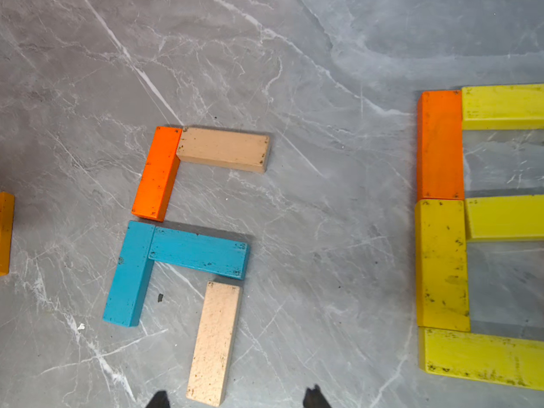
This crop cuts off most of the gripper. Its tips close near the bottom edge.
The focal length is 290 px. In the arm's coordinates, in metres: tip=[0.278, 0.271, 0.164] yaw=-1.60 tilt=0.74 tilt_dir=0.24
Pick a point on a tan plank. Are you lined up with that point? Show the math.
Tan plank: pixel (214, 343)
Going straight down, the gripper lands at: (283, 354)
Gap right in the image ≈ -0.054 m
Gap up in the image ≈ 0.007 m
Image right, in the arm's axes = (cos(yaw), sin(yaw)) = (cos(-1.60), sin(-1.60)) = (-0.029, -1.000)
Image up, in the arm's axes = (-sin(yaw), cos(yaw)) = (1.000, -0.029)
Move = gap right * image right + gap up * image up = -0.054 * (-0.029, -1.000) + 0.007 * (1.000, -0.029) = (0.009, 0.054) m
New position = tip + move = (0.278, 0.271) + (0.009, 0.054) = (0.287, 0.325) m
Length of the move = sqrt(0.009^2 + 0.054^2) = 0.055 m
Lined up (within 0.02 m)? 0.055 >= 0.02, so no
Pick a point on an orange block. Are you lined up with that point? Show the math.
Orange block: pixel (150, 205)
Going straight down, the gripper lands at: (283, 354)
Gap right in the image ≈ -0.122 m
Gap up in the image ≈ 0.124 m
Image right, in the arm's axes = (cos(yaw), sin(yaw)) = (cos(-1.60), sin(-1.60)) = (-0.029, -1.000)
Image up, in the arm's axes = (-sin(yaw), cos(yaw)) = (1.000, -0.029)
Move = gap right * image right + gap up * image up = -0.122 * (-0.029, -1.000) + 0.124 * (1.000, -0.029) = (0.128, 0.118) m
New position = tip + move = (0.278, 0.271) + (0.128, 0.118) = (0.406, 0.389) m
Length of the move = sqrt(0.128^2 + 0.118^2) = 0.174 m
Lined up (within 0.02 m)? 0.174 >= 0.02, so no
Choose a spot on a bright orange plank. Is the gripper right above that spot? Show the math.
Bright orange plank: pixel (438, 103)
Going straight down, the gripper lands at: (283, 354)
Gap right in the image ≈ 0.134 m
Gap up in the image ≈ 0.189 m
Image right, in the arm's axes = (cos(yaw), sin(yaw)) = (cos(-1.60), sin(-1.60)) = (-0.029, -1.000)
Image up, in the arm's axes = (-sin(yaw), cos(yaw)) = (1.000, -0.029)
Move = gap right * image right + gap up * image up = 0.134 * (-0.029, -1.000) + 0.189 * (1.000, -0.029) = (0.185, -0.139) m
New position = tip + move = (0.278, 0.271) + (0.185, -0.139) = (0.463, 0.132) m
Length of the move = sqrt(0.185^2 + (-0.139)^2) = 0.231 m
Lined up (within 0.02 m)? 0.231 >= 0.02, so no
